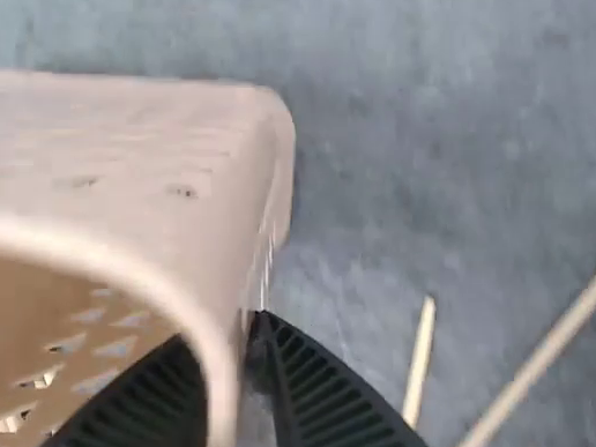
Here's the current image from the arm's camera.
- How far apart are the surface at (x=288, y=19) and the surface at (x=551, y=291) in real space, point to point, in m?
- Approx. 0.160 m
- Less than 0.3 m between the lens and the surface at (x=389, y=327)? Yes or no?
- Yes
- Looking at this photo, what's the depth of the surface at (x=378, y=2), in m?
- Approx. 0.228 m
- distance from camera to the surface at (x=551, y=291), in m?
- Approx. 0.216 m
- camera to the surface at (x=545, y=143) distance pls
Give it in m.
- Approx. 0.221 m
